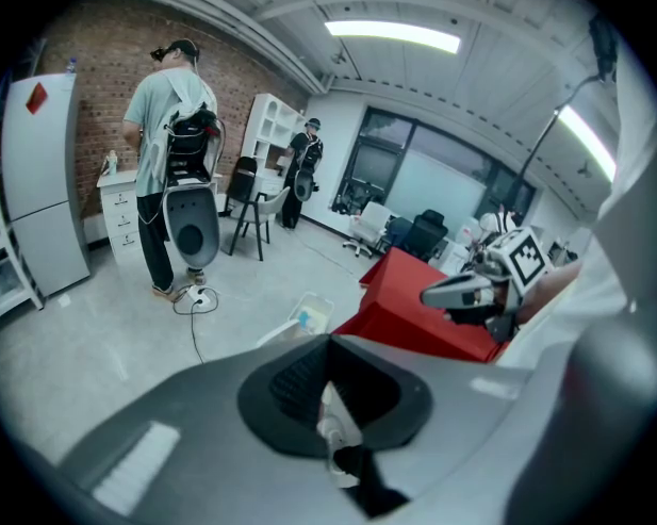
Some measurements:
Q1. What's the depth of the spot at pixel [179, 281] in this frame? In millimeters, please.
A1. 1026mm

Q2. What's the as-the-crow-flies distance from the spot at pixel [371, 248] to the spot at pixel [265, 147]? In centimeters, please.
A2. 248.2cm

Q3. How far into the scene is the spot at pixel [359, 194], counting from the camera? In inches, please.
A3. 119.8in

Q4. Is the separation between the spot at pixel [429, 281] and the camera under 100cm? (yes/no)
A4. yes

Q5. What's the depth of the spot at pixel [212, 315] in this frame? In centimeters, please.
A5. 95.4cm

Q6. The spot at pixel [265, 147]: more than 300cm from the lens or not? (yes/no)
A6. no

